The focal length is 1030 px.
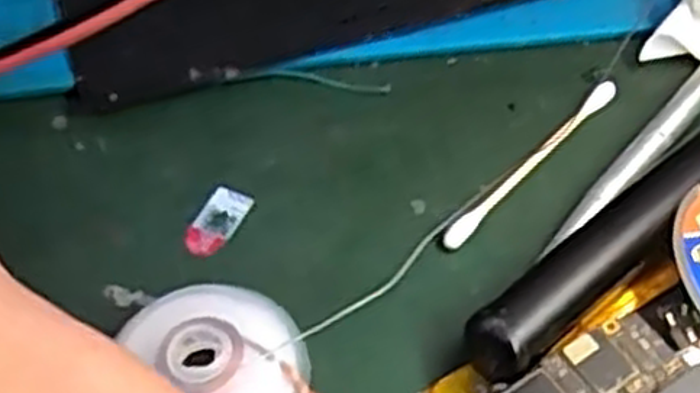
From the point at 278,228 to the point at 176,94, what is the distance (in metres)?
0.053

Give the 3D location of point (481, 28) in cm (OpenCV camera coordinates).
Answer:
(3.8, -4.9, 29.6)

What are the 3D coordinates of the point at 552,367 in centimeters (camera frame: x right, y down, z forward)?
(4.4, 3.7, 22.3)

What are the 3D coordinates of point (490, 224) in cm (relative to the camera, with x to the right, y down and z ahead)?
(3.6, 0.7, 25.9)

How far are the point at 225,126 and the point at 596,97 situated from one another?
10.1 cm

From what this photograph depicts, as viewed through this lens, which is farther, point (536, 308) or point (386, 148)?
point (386, 148)

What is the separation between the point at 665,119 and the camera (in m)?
0.268

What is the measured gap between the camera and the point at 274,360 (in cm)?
23.3

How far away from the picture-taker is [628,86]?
0.932 feet

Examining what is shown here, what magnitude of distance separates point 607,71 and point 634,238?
6.5 centimetres

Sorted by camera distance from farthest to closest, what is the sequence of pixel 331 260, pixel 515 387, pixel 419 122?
pixel 419 122 > pixel 331 260 > pixel 515 387

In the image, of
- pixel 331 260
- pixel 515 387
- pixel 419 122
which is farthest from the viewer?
pixel 419 122

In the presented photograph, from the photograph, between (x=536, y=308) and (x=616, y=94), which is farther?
(x=616, y=94)

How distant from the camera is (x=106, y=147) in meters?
0.274

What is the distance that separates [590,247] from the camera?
236 mm

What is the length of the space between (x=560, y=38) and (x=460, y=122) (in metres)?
0.043

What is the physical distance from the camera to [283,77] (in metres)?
0.288

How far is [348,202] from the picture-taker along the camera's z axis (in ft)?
0.861

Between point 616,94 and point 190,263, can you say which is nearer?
point 190,263

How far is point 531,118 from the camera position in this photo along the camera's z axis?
27.9 cm

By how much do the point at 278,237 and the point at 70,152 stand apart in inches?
2.39

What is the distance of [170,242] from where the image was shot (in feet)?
0.843

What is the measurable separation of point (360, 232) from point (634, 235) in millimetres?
67
